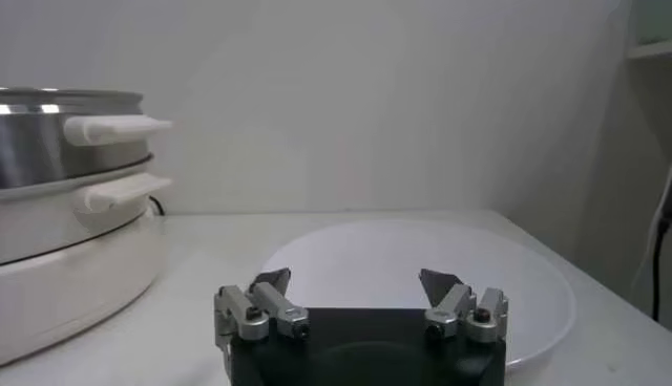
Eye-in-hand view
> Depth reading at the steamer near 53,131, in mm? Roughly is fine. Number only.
278
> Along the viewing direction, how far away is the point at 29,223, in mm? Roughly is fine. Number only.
274
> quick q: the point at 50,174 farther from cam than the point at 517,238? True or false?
false
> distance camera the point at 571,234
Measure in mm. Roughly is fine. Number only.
690
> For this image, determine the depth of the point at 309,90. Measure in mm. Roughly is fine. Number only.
615
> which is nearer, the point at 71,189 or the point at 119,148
point at 71,189
